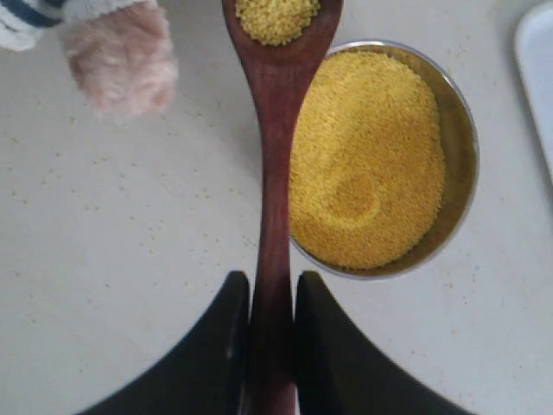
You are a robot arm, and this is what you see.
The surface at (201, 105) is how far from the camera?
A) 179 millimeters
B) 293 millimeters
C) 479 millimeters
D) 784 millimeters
B
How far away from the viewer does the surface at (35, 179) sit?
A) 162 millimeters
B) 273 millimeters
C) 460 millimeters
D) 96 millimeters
B
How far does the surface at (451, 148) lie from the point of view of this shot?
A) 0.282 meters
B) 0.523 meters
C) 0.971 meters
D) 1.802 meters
A
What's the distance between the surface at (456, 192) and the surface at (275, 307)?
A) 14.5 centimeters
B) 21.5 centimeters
B
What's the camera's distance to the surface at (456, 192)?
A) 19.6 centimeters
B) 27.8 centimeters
B
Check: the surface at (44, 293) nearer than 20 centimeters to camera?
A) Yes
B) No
B
